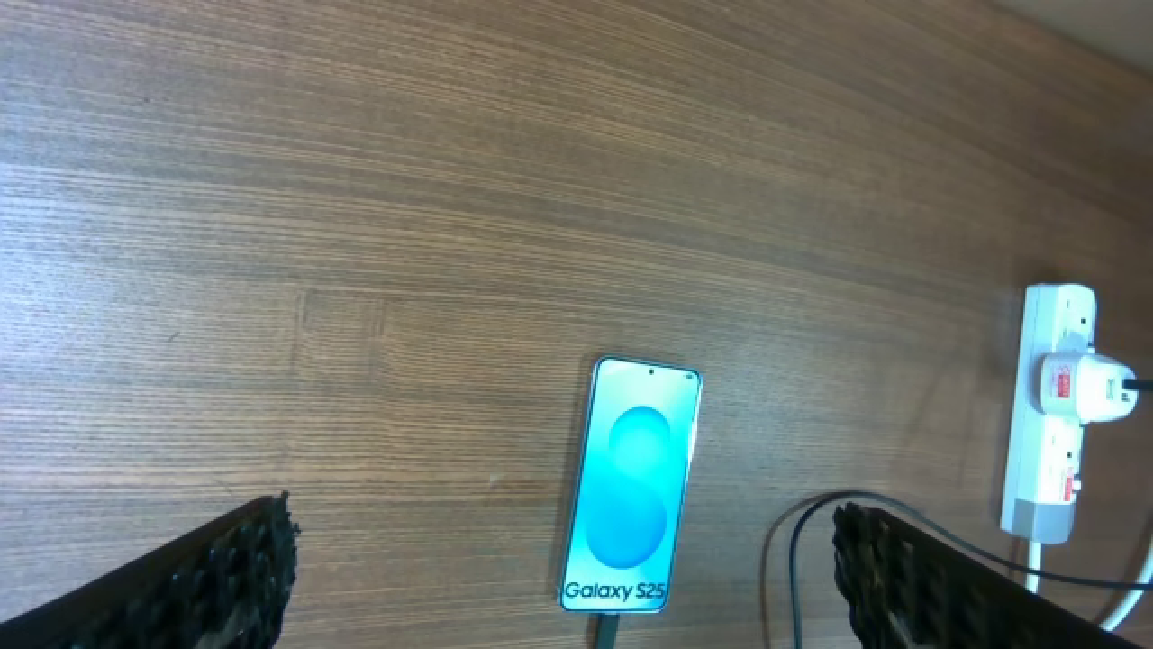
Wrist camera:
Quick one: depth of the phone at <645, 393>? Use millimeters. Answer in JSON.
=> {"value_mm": 343}
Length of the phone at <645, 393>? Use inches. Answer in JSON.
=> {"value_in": 5.7}
